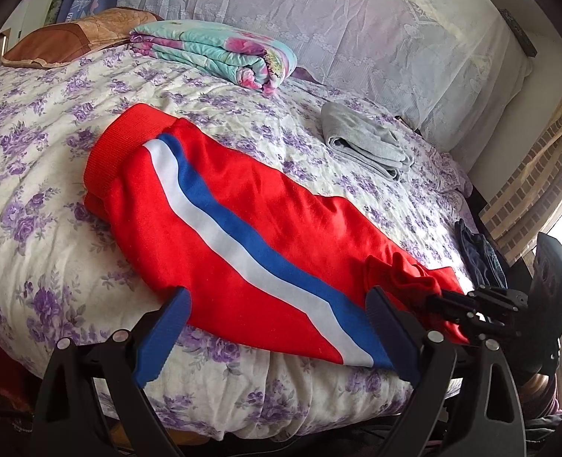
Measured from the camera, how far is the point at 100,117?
17.7 cm

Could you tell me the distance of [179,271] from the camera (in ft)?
0.37

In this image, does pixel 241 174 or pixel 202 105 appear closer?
pixel 241 174

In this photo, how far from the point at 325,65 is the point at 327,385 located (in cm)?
96.4

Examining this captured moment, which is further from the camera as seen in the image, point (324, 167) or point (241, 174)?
point (324, 167)

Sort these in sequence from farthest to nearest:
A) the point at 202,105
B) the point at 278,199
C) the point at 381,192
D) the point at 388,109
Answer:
1. the point at 388,109
2. the point at 381,192
3. the point at 202,105
4. the point at 278,199

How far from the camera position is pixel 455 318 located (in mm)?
150

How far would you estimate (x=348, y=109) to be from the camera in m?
0.55

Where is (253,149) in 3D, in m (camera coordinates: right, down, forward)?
(-0.033, -0.093, 0.258)

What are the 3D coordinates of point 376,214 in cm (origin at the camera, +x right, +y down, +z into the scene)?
(15.5, -2.2, 34.8)

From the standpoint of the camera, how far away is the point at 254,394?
0.381 feet

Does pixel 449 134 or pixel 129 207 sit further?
pixel 449 134

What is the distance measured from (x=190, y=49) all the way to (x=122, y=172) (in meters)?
0.51

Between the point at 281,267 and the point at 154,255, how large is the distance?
0.10 m

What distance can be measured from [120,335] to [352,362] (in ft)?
0.47

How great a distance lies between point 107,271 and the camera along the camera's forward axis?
0.10m

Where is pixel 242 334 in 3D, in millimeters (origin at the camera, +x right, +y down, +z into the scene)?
(-22, 60, 119)

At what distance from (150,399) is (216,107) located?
36.7 cm

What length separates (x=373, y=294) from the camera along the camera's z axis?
10.4 cm

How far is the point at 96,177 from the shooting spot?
3.86 inches

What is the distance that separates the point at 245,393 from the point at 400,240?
31.6 cm

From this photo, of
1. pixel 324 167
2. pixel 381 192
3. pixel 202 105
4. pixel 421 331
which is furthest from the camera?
pixel 381 192

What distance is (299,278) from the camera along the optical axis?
0.578 ft
